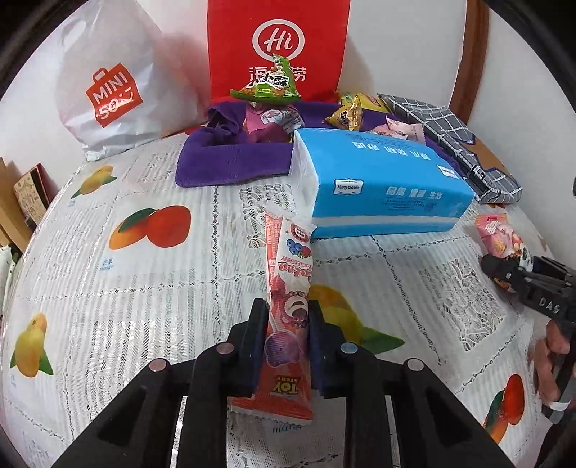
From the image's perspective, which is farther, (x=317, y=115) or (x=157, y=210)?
(x=317, y=115)

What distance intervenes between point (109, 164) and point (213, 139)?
199mm

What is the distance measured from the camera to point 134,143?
0.920 ft

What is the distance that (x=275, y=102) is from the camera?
0.589 feet

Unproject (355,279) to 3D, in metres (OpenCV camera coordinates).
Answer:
(0.048, 0.020, 0.144)

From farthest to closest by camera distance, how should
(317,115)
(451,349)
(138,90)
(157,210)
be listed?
1. (317,115)
2. (138,90)
3. (157,210)
4. (451,349)

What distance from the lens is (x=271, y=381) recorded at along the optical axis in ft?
0.279

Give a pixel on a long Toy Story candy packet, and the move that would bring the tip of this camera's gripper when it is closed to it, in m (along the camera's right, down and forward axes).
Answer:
[290,288], offset (0.003, -0.015, -0.020)

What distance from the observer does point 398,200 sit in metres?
0.138

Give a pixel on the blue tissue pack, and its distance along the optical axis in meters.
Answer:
(382,187), 0.128 meters

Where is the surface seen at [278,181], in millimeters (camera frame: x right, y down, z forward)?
(-6, -67, 210)

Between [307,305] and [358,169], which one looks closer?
[307,305]

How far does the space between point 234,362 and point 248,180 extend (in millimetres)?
176

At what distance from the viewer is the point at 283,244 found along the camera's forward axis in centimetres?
12.4

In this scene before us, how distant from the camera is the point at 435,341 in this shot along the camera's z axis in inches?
4.33

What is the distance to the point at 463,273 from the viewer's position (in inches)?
5.89

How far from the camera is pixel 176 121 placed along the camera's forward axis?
29.4 centimetres

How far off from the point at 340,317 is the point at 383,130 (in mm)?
289

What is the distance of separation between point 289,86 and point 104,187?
0.251 m
